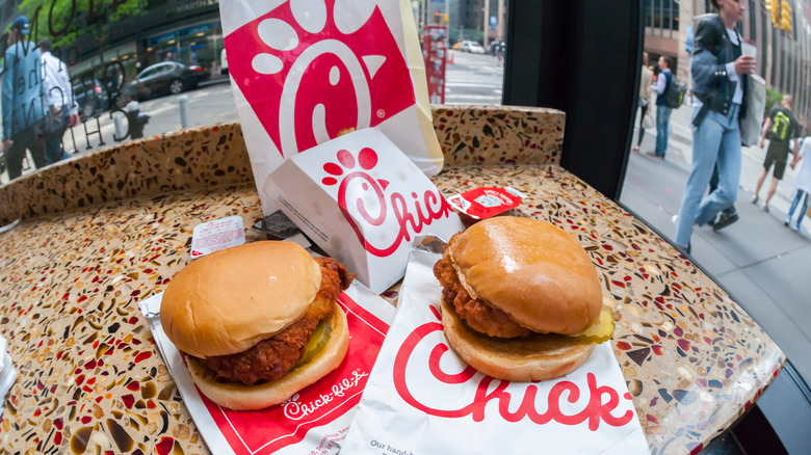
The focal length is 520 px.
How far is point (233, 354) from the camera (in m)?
0.30
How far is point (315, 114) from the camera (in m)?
0.41
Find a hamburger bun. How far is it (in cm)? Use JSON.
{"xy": [256, 316], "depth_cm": 29.9}
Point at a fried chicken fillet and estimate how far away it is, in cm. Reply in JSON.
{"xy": [287, 339], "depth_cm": 30.6}
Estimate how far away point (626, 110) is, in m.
0.64
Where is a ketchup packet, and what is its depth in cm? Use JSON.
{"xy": [486, 202], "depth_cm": 46.4}
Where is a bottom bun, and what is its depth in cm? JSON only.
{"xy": [281, 384], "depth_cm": 30.4}
